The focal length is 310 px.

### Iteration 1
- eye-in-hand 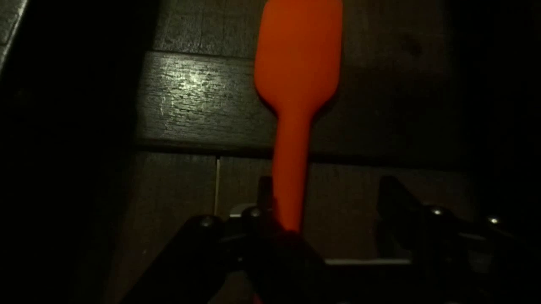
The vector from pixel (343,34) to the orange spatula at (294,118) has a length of 8.7 centimeters.

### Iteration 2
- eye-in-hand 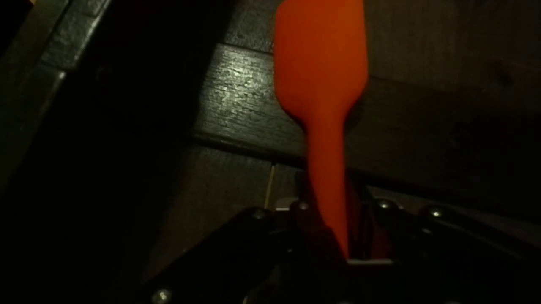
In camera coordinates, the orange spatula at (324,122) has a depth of 16.8 centimeters.
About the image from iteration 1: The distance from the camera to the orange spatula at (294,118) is 18.9 centimeters.
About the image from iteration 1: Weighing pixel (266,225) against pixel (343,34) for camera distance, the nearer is pixel (266,225).
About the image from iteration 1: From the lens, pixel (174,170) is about 18.9 centimeters away.
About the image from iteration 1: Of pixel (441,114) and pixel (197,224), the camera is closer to pixel (197,224).
